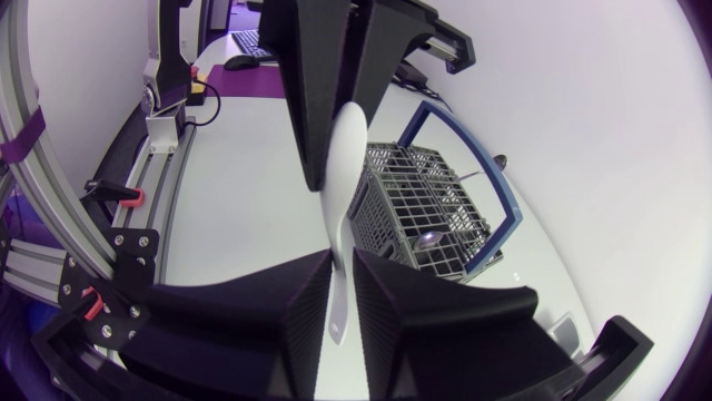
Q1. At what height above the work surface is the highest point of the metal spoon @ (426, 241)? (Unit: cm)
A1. 14.0 cm.

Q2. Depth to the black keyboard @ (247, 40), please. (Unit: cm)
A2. 91.4 cm.

